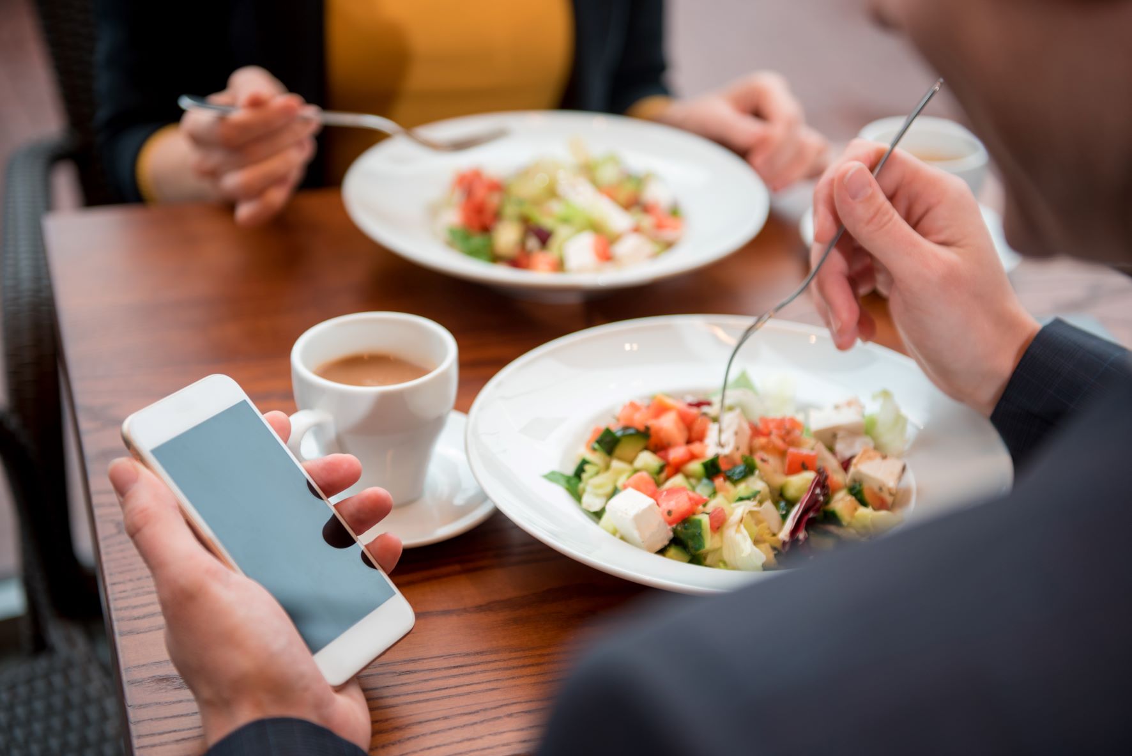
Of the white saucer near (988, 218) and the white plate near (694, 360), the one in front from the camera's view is the white plate.
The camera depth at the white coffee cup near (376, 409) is 60.4 cm.
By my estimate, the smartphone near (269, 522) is 53.8 cm from the camera.
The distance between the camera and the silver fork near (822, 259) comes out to 66.3 cm.
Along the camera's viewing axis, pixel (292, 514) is 54.4 cm out.
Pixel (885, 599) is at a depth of 34.2 cm.
